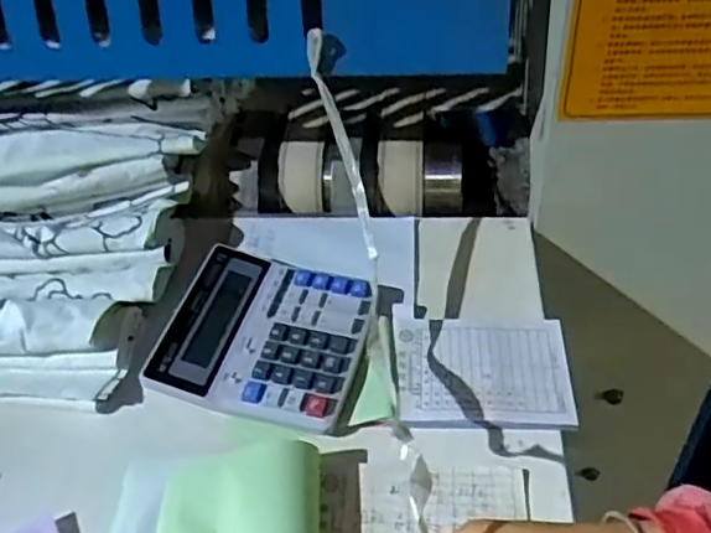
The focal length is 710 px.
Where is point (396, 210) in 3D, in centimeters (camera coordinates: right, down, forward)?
(4.5, -6.1, 76.5)

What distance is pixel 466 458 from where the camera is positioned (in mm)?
531

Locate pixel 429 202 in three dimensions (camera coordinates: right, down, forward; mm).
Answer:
(81, -70, 778)

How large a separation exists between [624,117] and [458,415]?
0.309 metres

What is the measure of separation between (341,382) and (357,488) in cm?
8.7

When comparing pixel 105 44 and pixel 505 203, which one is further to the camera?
pixel 505 203

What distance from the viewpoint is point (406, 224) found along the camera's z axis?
72.6cm

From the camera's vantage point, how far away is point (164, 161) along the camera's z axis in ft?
2.375

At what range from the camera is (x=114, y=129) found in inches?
29.86

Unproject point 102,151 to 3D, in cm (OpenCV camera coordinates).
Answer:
(-26.3, -11.9, 73.3)

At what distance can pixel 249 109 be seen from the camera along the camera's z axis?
0.866 meters

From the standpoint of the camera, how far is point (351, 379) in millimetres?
569

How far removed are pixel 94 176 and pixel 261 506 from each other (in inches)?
15.50

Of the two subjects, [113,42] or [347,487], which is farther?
[113,42]

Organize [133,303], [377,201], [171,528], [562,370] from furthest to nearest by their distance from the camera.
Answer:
[377,201] → [133,303] → [562,370] → [171,528]

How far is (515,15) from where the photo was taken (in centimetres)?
85.7

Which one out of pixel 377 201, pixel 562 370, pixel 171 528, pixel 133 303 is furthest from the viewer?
pixel 377 201

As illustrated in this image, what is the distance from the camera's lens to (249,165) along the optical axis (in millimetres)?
754

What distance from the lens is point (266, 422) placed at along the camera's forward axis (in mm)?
558

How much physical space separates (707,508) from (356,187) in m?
0.392

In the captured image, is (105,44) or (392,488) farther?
(105,44)

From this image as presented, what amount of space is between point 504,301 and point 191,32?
0.386 m

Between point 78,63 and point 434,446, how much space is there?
0.504 metres
